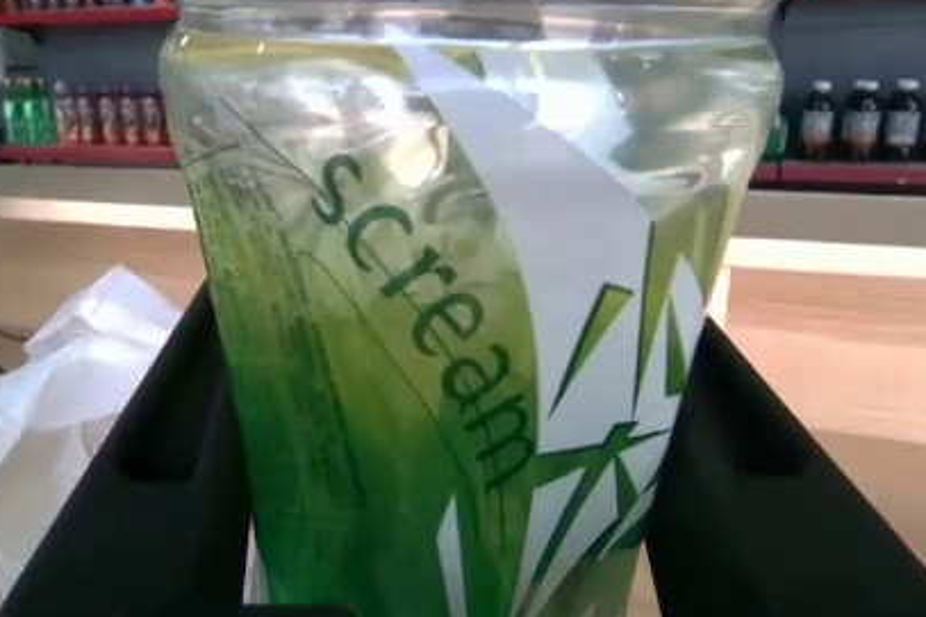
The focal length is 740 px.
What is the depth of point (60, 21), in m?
1.999
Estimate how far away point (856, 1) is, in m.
1.724
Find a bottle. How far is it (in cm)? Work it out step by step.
Position in the image: (902, 105)
Endpoints: (904, 80), (904, 160)
Size in the image = 160 - 80 = 80 px
True size: about 17.4 cm
Depth = focal length * true size / size in the image = 740 * 17.4 / 80 = 160.9 cm
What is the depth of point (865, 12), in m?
1.727
